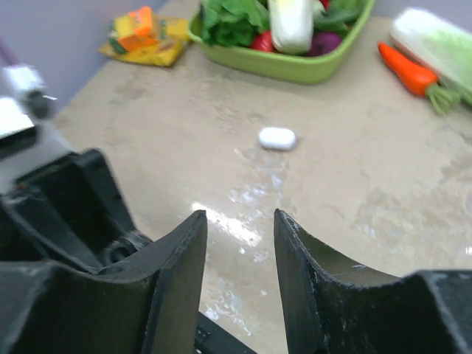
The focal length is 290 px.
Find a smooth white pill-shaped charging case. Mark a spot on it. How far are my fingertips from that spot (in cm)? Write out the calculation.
Where the fingertips would meet: at (239, 216), depth ≈ 14.9 cm
Smooth white pill-shaped charging case: at (274, 138), depth ≈ 51.0 cm
Forward = object depth - fingertip depth = 51.0 - 14.9 = 36.1 cm
Right of the fingertips ≈ 5.9 cm
Down from the fingertips ≈ -9.4 cm
Straight-line distance = √(forward² + right² + down²) = √(36.1² + 5.9² + (-9.4)²) = 37.8 cm
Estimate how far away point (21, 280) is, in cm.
3.3
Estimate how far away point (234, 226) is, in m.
0.475
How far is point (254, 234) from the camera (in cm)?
46.2
